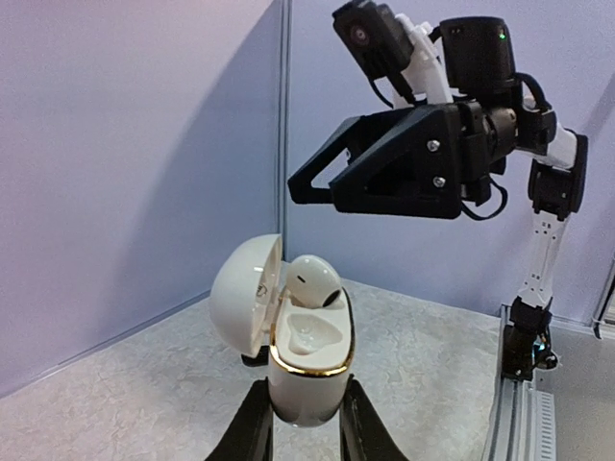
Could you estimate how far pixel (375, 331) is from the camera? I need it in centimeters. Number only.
69.5

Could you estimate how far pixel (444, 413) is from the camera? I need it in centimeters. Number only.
45.2

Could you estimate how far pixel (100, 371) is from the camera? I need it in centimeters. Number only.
50.2

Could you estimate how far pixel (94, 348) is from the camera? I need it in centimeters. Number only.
56.7

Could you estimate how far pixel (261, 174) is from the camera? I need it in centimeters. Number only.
99.0

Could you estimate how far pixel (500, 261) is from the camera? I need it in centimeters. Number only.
75.8

